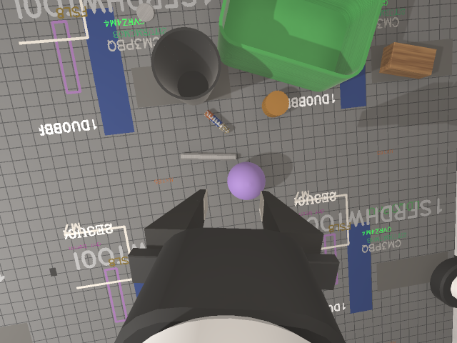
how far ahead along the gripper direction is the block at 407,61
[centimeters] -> 21.7 centimeters.
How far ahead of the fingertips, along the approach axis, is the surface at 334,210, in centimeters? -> 18.1 centimeters.
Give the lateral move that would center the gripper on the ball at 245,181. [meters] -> Right 0.016 meters.
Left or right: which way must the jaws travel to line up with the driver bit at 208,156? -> Left.
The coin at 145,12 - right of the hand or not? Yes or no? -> No.
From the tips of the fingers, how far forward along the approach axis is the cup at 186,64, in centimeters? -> 17.3 centimeters.
